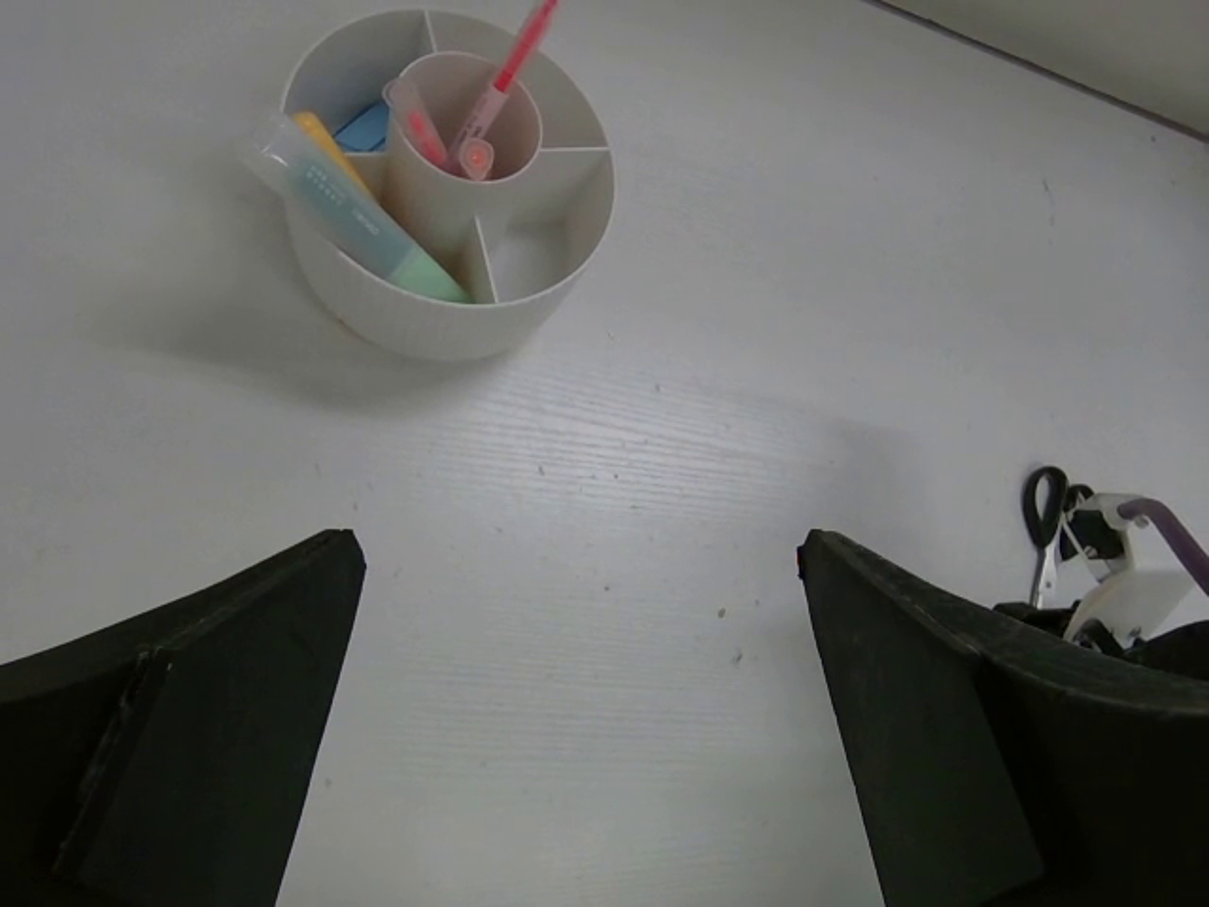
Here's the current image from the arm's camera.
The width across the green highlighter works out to 23 millimeters.
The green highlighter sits 269 millimeters from the camera.
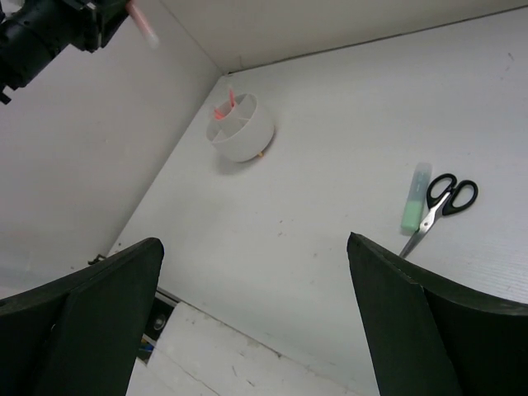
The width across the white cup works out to 138 millimeters.
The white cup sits 692 millimeters from the camera.
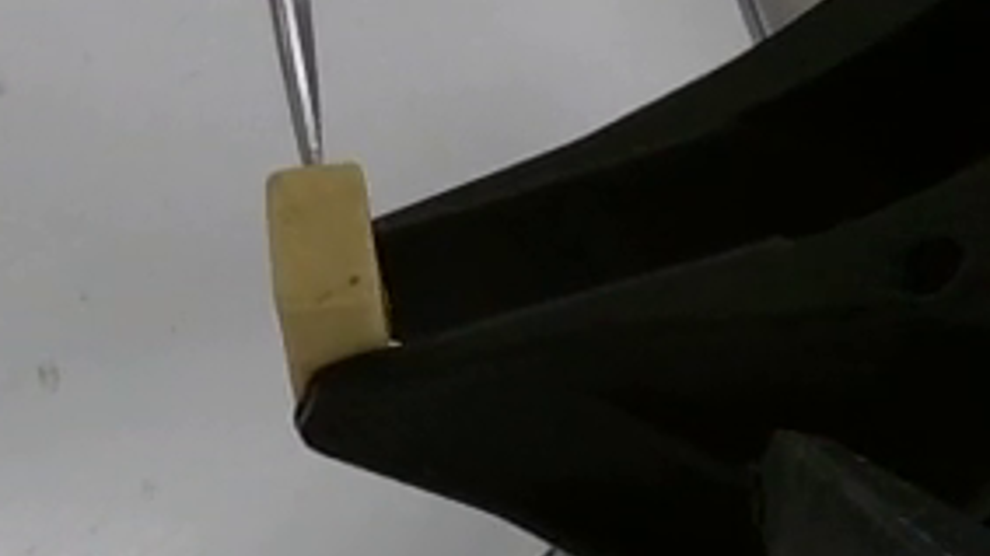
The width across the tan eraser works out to 13 millimeters.
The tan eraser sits 171 millimeters from the camera.
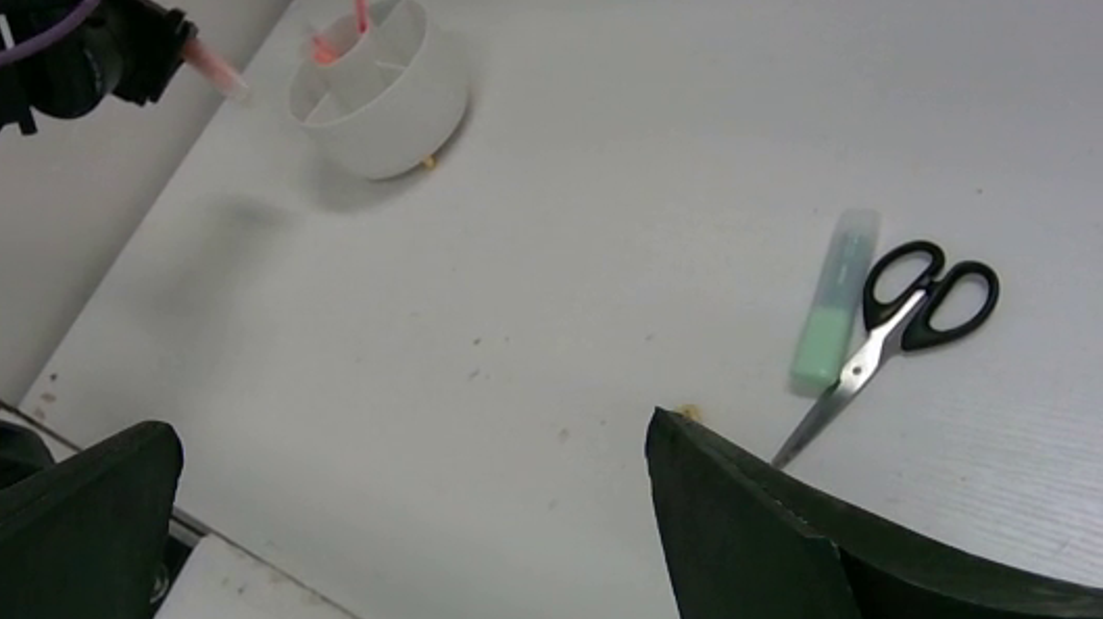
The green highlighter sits 457 millimeters from the camera.
